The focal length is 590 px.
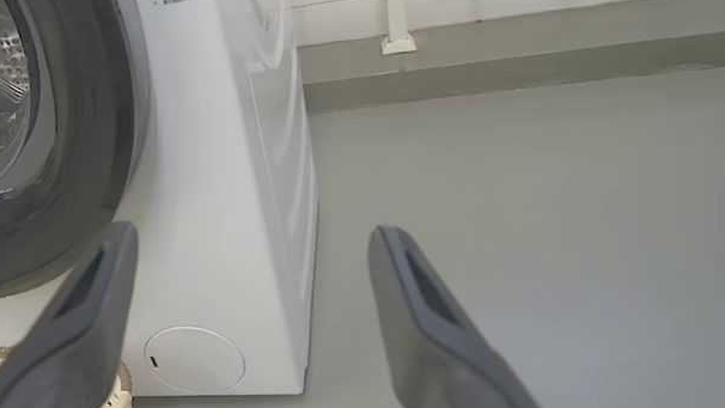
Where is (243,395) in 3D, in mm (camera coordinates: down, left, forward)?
(208, 130, 657)

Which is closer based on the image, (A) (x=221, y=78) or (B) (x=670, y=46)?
(A) (x=221, y=78)

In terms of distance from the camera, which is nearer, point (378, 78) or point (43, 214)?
point (43, 214)

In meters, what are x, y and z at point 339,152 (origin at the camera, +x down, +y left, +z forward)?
(-0.094, 0.043, 1.092)

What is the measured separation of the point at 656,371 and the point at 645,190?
0.326 meters

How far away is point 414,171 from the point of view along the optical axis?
1009mm

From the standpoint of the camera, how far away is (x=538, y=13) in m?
1.293

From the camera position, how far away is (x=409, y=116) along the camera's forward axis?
3.867ft

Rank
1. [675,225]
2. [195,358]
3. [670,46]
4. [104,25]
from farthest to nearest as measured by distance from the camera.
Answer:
[670,46] > [675,225] > [195,358] > [104,25]

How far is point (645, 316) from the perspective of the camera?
71.4cm

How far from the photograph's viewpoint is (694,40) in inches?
46.52

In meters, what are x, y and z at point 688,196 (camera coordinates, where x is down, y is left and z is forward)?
(-0.014, -0.421, 0.883)

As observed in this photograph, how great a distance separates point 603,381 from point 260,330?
33.6 cm

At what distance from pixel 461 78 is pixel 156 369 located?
0.840 m

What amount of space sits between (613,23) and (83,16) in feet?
3.775

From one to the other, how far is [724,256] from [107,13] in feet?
2.401

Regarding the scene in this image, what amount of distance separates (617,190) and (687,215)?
90 mm

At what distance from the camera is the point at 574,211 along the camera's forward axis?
882 mm

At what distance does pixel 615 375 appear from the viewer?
2.141 feet

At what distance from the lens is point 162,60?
0.417 meters

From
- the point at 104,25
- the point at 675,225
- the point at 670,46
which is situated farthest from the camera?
the point at 670,46

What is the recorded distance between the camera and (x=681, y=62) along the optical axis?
3.985 ft

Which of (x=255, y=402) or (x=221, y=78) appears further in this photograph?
(x=255, y=402)
